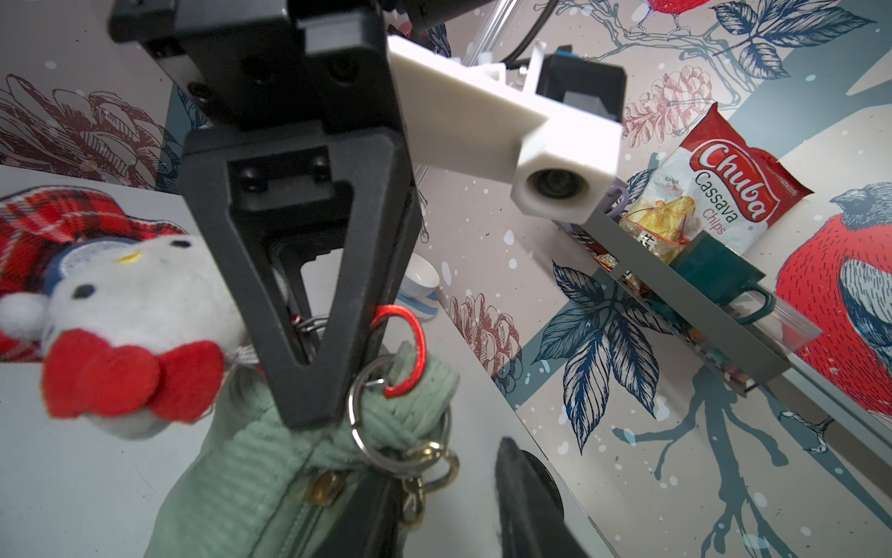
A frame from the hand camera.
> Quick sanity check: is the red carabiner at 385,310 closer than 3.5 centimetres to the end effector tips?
no
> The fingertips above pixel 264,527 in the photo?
yes
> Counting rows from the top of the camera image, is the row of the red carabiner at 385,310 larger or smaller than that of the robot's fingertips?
smaller
